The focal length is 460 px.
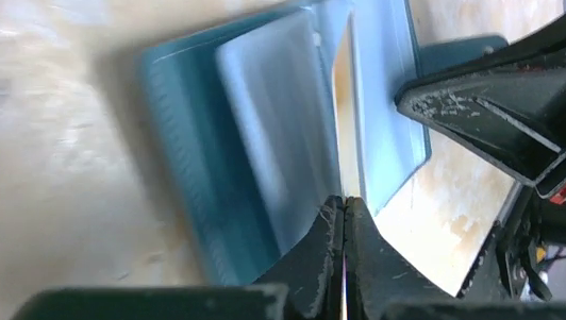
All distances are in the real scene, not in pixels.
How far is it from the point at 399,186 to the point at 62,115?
162 millimetres

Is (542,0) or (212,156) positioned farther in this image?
(542,0)

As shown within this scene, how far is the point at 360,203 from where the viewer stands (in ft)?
0.452

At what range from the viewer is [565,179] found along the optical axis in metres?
0.199

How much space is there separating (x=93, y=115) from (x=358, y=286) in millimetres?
81

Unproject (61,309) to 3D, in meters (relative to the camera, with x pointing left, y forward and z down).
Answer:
(0.015, 0.034, 0.010)

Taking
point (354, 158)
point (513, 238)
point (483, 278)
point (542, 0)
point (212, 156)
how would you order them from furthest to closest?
point (542, 0) → point (513, 238) → point (483, 278) → point (354, 158) → point (212, 156)

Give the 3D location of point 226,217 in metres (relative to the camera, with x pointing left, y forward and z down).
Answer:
(0.017, 0.144, 0.017)

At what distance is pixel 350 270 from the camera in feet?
0.290

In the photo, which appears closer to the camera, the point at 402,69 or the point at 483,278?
the point at 402,69

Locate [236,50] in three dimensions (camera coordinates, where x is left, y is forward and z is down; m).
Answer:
(0.013, 0.134, -0.031)

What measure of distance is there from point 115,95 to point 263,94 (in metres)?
0.042

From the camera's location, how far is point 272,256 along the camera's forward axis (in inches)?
6.25

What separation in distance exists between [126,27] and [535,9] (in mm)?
433

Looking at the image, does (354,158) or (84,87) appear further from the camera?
(354,158)

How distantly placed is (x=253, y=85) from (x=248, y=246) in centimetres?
5.1

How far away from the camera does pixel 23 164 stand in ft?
0.367

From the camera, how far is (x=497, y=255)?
0.360 metres

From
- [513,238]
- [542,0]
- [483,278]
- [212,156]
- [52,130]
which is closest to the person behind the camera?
[52,130]

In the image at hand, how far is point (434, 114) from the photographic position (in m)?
0.210

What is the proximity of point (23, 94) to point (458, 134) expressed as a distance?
0.175 meters

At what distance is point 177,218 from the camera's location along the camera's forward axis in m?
0.142

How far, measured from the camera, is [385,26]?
208 millimetres
